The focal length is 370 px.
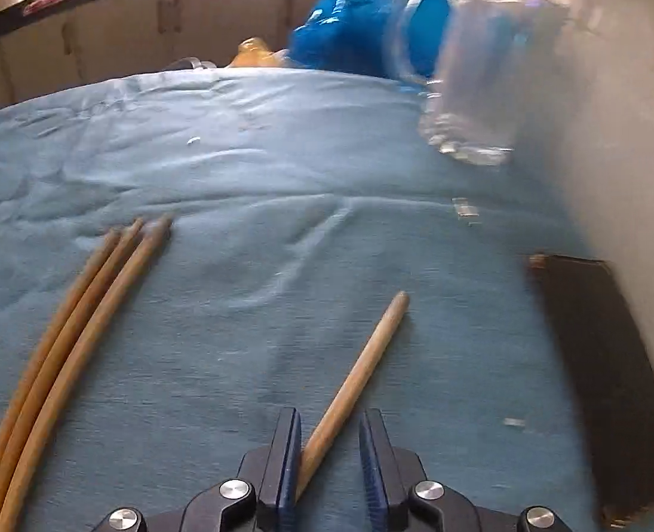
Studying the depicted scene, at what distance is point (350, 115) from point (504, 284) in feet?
0.591

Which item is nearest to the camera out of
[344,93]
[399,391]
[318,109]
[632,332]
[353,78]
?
[399,391]

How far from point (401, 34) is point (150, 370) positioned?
0.283 meters

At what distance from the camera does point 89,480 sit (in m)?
0.096

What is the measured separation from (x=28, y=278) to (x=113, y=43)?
128.3cm

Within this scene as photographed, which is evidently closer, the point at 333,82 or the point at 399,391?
the point at 399,391

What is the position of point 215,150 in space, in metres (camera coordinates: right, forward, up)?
(-0.072, 0.226, 0.078)

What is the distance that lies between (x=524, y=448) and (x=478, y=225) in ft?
0.443

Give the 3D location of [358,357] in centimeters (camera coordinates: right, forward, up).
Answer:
(1.3, 14.5, -3.7)

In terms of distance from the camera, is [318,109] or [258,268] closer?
[258,268]

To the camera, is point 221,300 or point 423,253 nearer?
point 221,300

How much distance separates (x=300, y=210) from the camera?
0.196 meters

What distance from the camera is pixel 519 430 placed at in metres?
0.132

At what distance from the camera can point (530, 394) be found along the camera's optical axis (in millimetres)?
145

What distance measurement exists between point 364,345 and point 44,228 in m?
0.192

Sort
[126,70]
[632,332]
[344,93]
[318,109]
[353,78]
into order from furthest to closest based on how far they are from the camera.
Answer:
1. [126,70]
2. [353,78]
3. [344,93]
4. [318,109]
5. [632,332]

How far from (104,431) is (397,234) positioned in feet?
0.552

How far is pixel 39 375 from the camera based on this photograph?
113 mm

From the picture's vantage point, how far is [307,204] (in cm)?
20.0

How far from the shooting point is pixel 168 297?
15.1 centimetres

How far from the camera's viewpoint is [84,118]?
9.96 inches

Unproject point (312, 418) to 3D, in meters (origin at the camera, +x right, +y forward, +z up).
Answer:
(-0.005, 0.127, -0.056)

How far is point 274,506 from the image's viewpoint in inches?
2.58
